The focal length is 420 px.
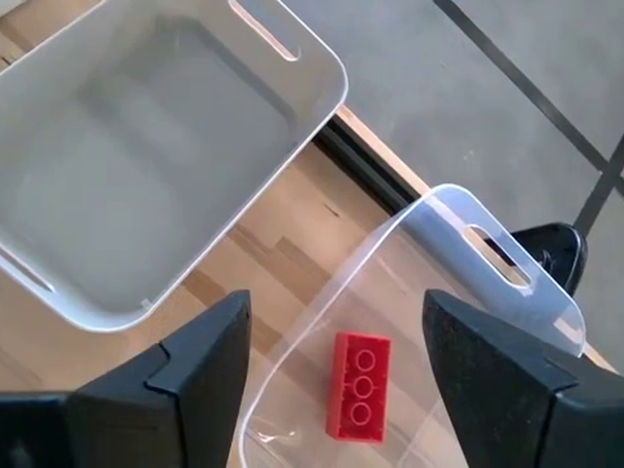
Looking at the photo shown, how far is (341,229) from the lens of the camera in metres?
0.312

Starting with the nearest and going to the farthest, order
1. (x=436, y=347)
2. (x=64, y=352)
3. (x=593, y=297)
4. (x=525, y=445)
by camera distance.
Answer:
1. (x=525, y=445)
2. (x=436, y=347)
3. (x=64, y=352)
4. (x=593, y=297)

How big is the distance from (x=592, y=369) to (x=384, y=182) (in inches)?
10.12

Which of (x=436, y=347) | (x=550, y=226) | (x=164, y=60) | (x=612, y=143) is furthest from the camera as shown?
(x=612, y=143)

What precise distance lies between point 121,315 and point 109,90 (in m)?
0.146

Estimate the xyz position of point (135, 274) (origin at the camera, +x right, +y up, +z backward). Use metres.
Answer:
(-0.109, -0.025, -0.257)

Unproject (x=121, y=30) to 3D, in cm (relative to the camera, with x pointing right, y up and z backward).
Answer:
(-11.9, 12.7, -25.7)

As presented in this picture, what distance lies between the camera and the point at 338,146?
0.307m

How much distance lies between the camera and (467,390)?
0.084 metres

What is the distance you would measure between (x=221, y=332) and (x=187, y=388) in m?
0.018

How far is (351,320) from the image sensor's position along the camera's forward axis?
300mm

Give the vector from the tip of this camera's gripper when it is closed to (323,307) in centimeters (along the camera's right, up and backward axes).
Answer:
(-0.1, -2.7, -15.5)

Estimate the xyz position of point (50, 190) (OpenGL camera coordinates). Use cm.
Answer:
(-15.9, 2.6, -24.9)

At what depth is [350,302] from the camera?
11.89 inches

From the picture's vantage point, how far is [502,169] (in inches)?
60.29

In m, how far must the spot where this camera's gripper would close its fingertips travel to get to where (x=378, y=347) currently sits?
0.179

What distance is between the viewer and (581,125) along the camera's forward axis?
1738mm

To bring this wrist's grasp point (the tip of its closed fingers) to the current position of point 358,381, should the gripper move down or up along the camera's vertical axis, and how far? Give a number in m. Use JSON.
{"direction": "down", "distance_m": 0.077}

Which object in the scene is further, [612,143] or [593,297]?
[612,143]

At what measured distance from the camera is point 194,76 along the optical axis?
29.2 cm

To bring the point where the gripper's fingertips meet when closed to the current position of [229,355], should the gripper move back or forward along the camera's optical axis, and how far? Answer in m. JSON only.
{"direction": "back", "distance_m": 0.027}

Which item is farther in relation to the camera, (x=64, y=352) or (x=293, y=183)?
(x=293, y=183)

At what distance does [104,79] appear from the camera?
27.1 cm

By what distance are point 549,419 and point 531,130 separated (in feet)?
5.944

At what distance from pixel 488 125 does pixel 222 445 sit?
1.674 m

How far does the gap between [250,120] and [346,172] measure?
81mm

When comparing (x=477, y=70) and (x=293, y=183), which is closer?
(x=293, y=183)
